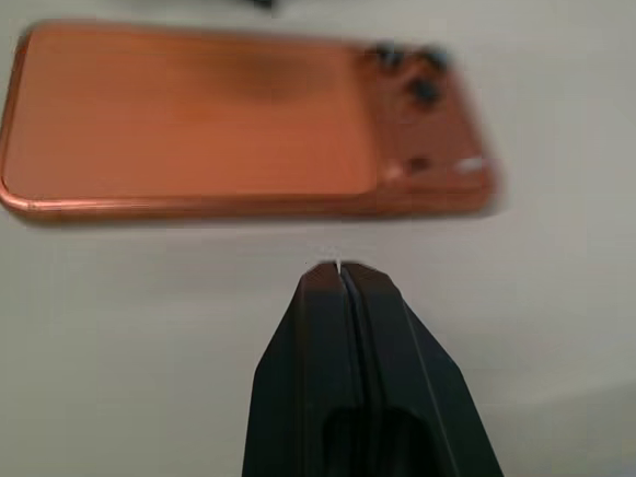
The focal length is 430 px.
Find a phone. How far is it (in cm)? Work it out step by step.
Pixel: (392, 115)
Edge pixels: (2, 120), (471, 120)
Apparent size = 471 - 2 = 469 px
True size ≈ 17.4 cm
Depth = focal length * true size / apparent size = 430 * 17.4 / 469 = 16.0 cm
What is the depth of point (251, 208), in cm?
14.4
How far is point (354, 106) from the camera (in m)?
0.172
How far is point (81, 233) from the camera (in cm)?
13.7
